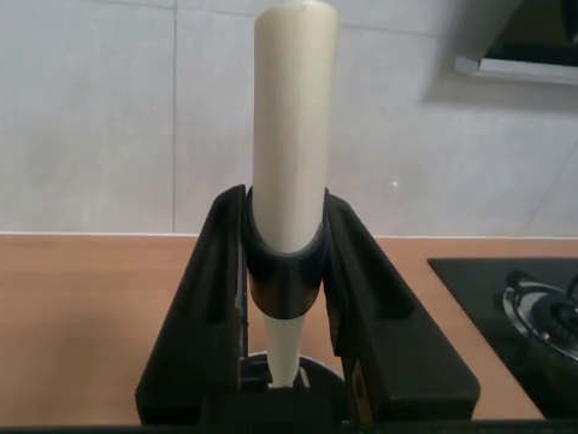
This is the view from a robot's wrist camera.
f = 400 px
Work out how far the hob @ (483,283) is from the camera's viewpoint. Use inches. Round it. 31 in
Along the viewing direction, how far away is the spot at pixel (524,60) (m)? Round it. 0.58 m
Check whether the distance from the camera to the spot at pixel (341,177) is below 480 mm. no
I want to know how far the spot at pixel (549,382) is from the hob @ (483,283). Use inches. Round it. 8 in
